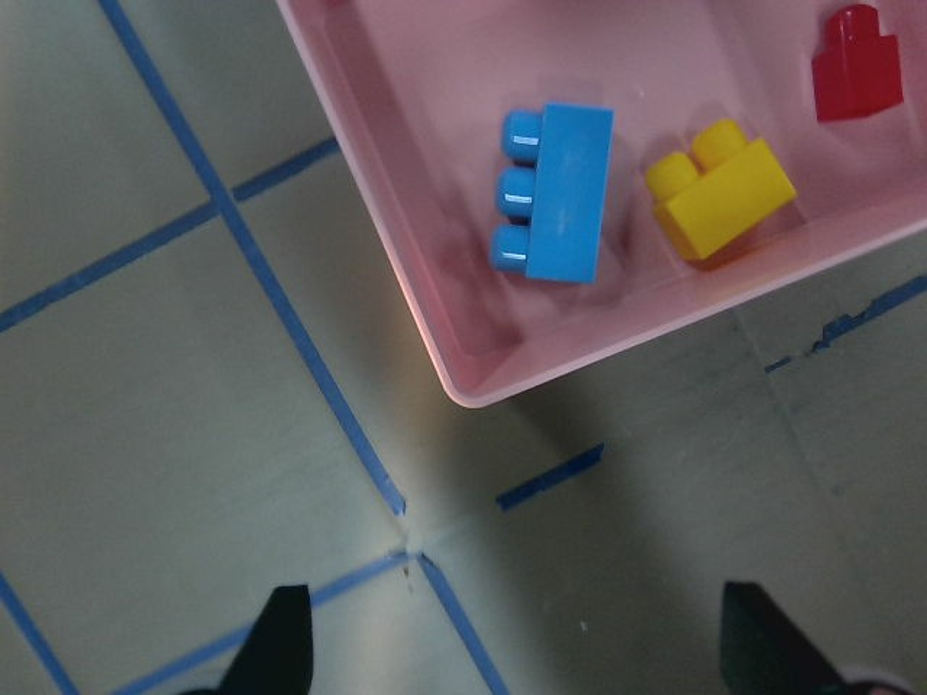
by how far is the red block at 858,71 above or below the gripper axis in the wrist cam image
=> Up: 7.5 inches.
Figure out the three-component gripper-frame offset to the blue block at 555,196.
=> Right: 1.4 inches, up: 4.7 inches and forward: 8.9 inches.
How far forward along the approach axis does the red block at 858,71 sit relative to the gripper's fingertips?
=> 9.3 inches.
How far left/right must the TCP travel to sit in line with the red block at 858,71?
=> Right: 8.2 inches.
